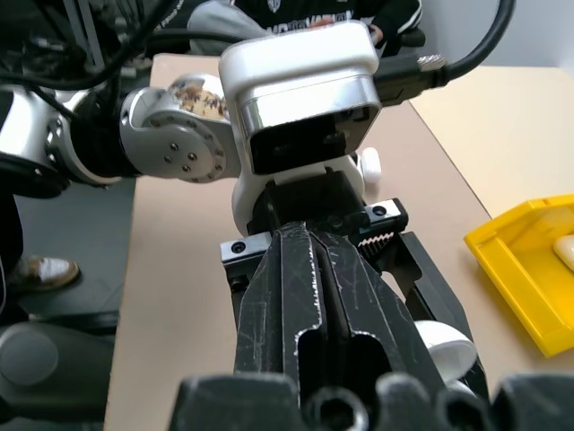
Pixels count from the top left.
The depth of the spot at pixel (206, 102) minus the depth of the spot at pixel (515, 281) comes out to -9 cm.
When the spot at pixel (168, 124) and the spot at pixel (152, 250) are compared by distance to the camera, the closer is the spot at pixel (168, 124).
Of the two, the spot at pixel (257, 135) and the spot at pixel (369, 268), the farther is the spot at pixel (257, 135).
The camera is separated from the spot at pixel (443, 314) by 11 cm.
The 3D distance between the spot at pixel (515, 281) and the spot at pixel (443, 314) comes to 23 cm.
